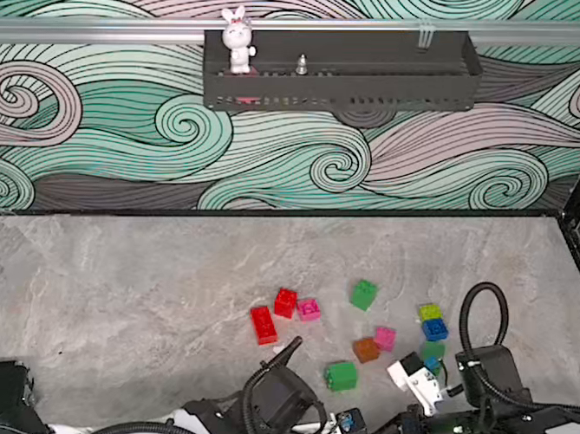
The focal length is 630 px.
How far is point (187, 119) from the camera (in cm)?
112.6
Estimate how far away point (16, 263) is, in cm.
115.3
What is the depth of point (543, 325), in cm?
107.0
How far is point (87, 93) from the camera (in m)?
1.074
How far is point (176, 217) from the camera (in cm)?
122.7
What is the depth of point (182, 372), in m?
1.010
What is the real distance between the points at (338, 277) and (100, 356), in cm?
43.9
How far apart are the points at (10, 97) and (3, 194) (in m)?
0.236
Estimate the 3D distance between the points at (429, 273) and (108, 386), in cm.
59.9
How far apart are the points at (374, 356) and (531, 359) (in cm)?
25.7
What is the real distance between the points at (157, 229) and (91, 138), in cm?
20.8
